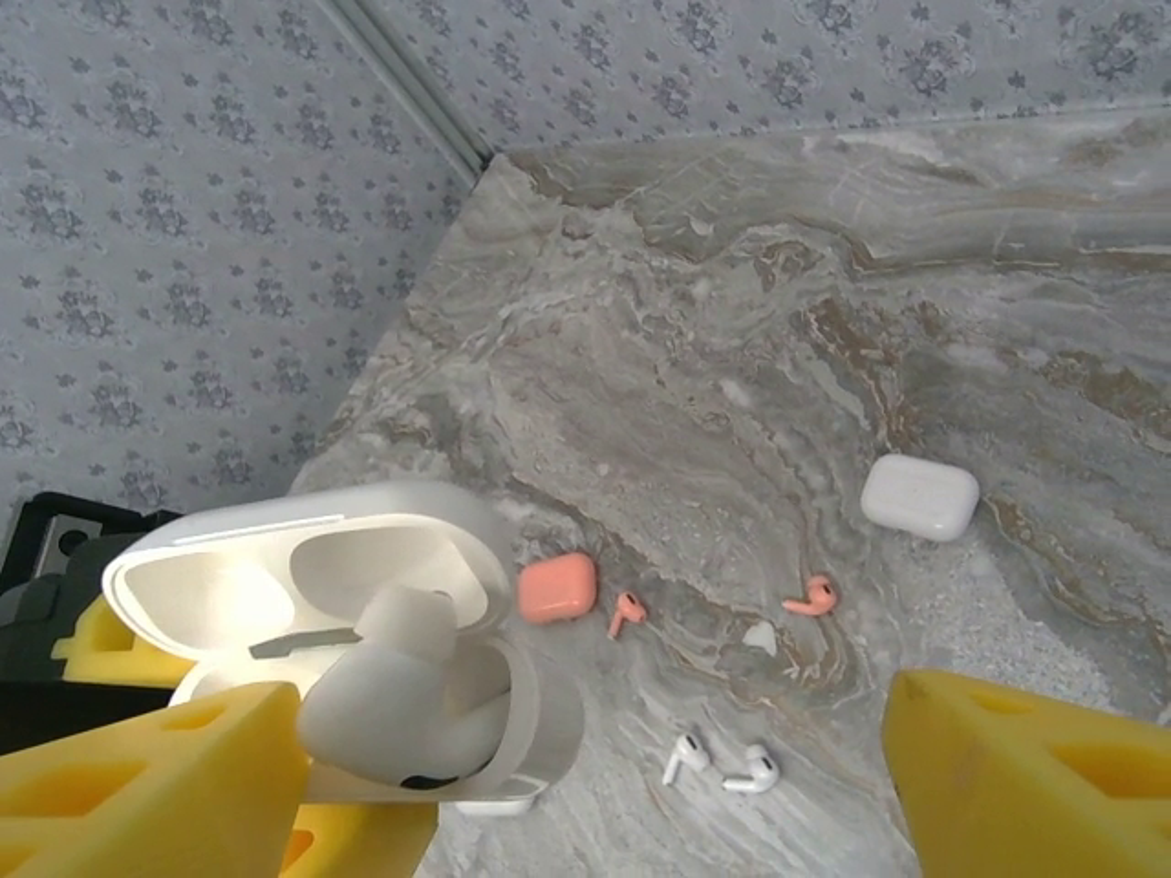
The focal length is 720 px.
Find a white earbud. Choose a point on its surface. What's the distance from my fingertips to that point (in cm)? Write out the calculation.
Where the fingertips would meet: pixel (596, 709), depth ~ 9.4 cm
White earbud: pixel (762, 767), depth ~ 38.3 cm
Ahead = object depth - fingertip depth = 38.3 - 9.4 = 28.9 cm
Right of the fingertips ~ 9.2 cm
Down from the fingertips ~ 14.2 cm
Total distance = sqrt(ahead**2 + right**2 + down**2) = sqrt(28.9**2 + 9.2**2 + 14.2**2) = 33.5 cm
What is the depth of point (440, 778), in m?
0.106
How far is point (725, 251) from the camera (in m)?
0.591
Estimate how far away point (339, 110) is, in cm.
76.7
